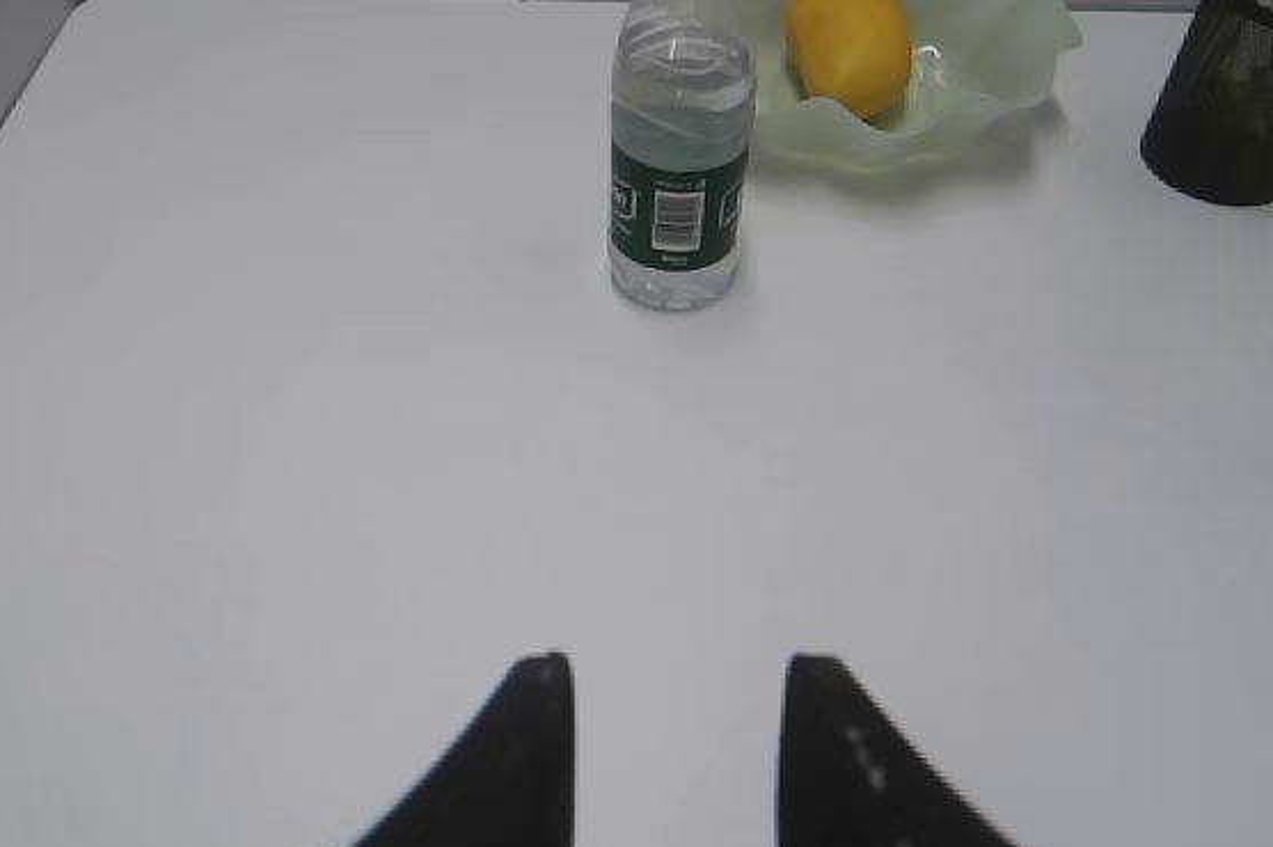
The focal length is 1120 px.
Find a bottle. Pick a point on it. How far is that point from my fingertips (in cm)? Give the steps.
Where the fingertips would meet: pixel (671, 729), depth: about 12.0 cm
Bottle: pixel (683, 58), depth: about 43.2 cm
Forward = object depth - fingertip depth = 43.2 - 12.0 = 31.2 cm
Right of the fingertips: about 1.0 cm
Down from the fingertips: about -17.5 cm
Straight-line distance = sqrt(forward^2 + right^2 + down^2) = sqrt(31.2^2 + 1.0^2 + (-17.5)^2) = 35.8 cm
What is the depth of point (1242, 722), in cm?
38.0
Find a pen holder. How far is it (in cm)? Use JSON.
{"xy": [1258, 81], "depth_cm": 53.7}
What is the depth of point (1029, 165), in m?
0.593
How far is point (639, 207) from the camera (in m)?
0.468
